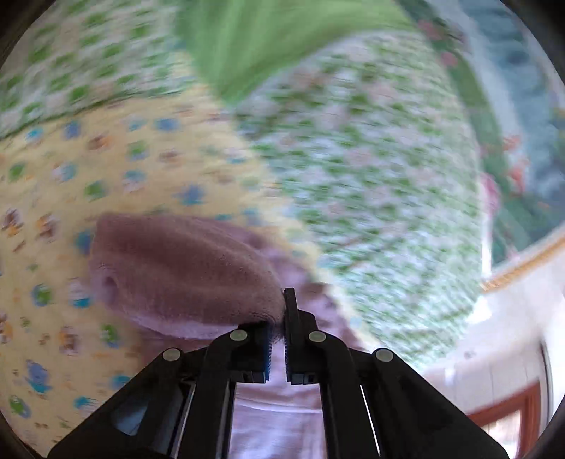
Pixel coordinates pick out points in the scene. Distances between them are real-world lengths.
est. distance the spot at (x=345, y=203) to the spot at (x=312, y=228):
9cm.
est. distance the spot at (x=282, y=174) to the spot at (x=435, y=103):
33cm.
est. distance the spot at (x=282, y=97) to the spot at (x=387, y=236):
32cm.
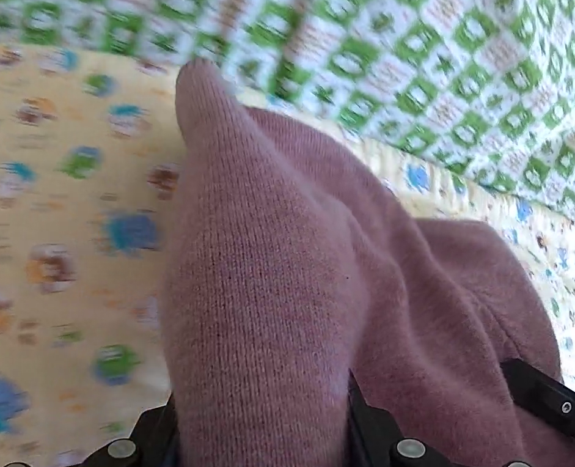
est. distance the spot at (x=128, y=144) to the spot at (x=18, y=107):
10cm.
est. distance the spot at (x=526, y=423) to the spot at (x=38, y=33):
46cm.
est. distance the spot at (x=101, y=156) to the spot at (x=16, y=263):
9cm.
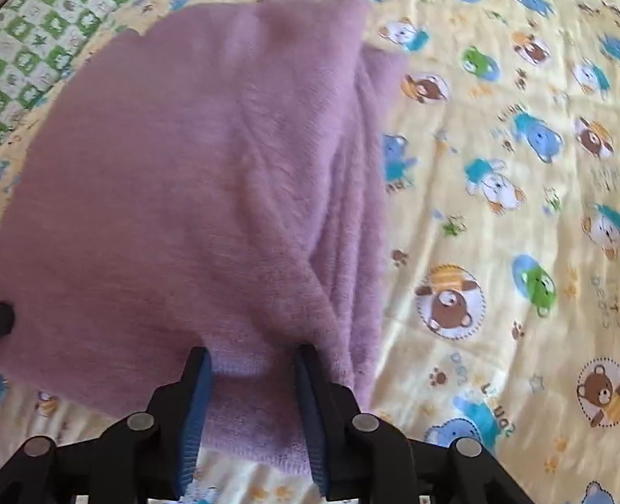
est. distance the spot at (x=101, y=401) to the spot at (x=462, y=316):
16cm.
est. distance the spot at (x=225, y=25) to the spot at (x=350, y=396):
20cm.
est. distance the spot at (x=418, y=153) to the spot at (x=191, y=345):
15cm.
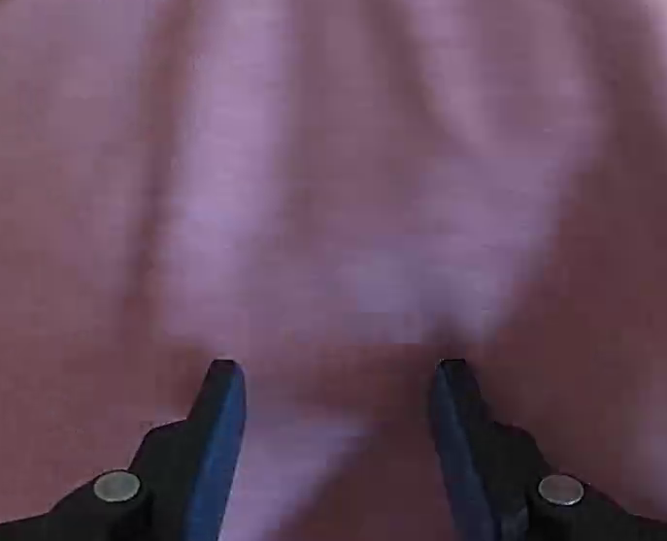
est. distance the spot at (x=466, y=423) to the spot at (x=311, y=206):
7cm.
est. distance the spot at (x=427, y=34) to the spot at (x=463, y=377):
8cm.
est. distance the spot at (x=25, y=398) to the spot at (x=0, y=26):
19cm.
